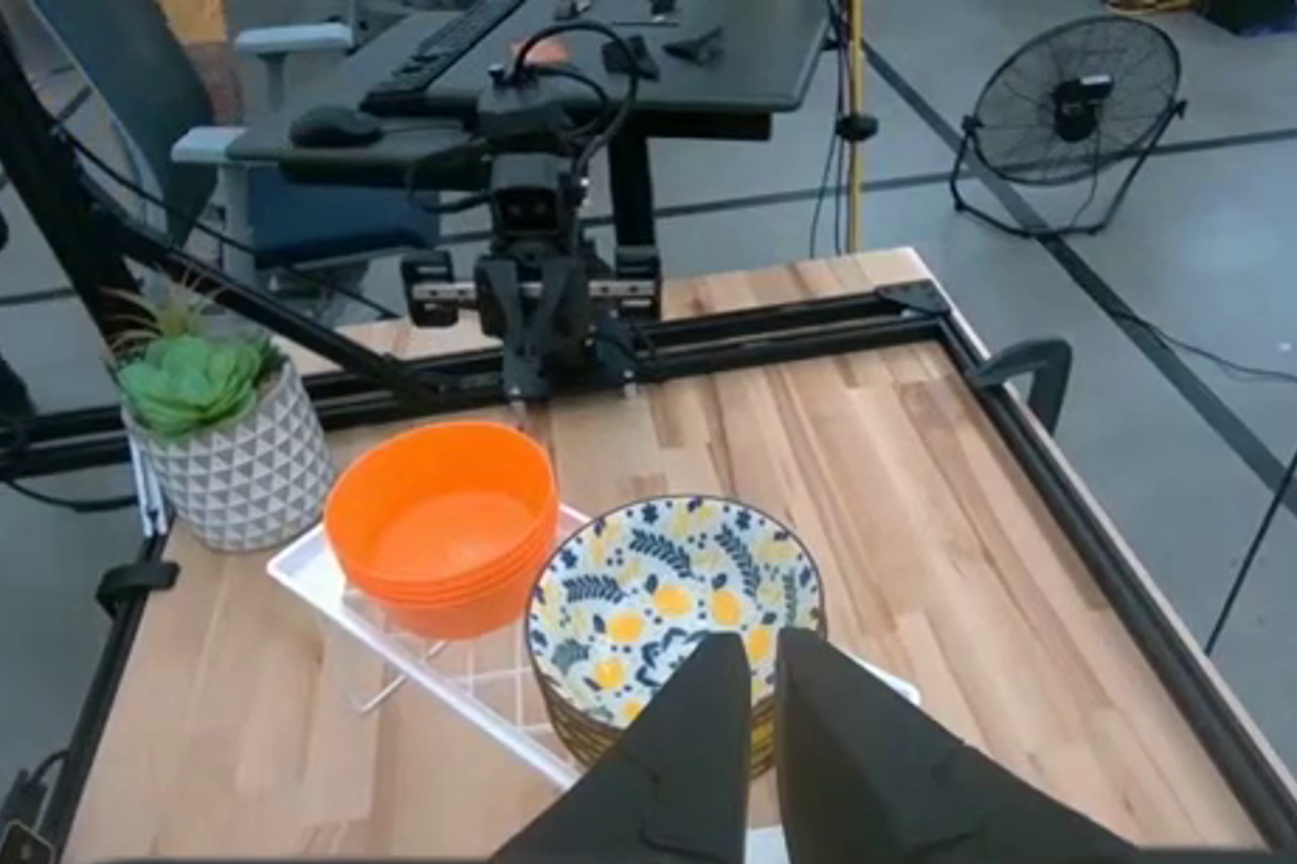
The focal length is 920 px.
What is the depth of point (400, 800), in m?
0.58
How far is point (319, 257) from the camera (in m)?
1.73
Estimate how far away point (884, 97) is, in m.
3.61
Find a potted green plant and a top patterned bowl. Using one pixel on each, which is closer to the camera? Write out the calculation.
Potted green plant: pixel (218, 409), depth ~ 67.4 cm
Top patterned bowl: pixel (679, 572), depth ~ 43.0 cm
Depths: 43.0 < 67.4
Closer: top patterned bowl
